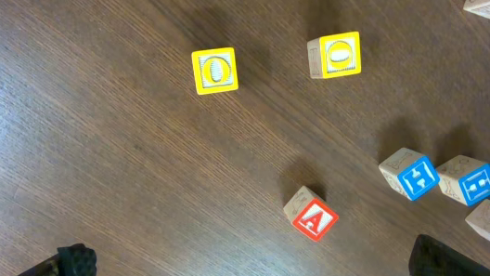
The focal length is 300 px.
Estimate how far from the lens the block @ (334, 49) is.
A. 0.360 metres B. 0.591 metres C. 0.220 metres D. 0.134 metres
C. 0.220 metres
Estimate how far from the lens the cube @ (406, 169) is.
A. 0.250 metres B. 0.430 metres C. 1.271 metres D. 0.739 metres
A. 0.250 metres
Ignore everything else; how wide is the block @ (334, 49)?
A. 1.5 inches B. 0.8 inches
A. 1.5 inches
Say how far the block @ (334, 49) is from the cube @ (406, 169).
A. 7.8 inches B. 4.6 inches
B. 4.6 inches
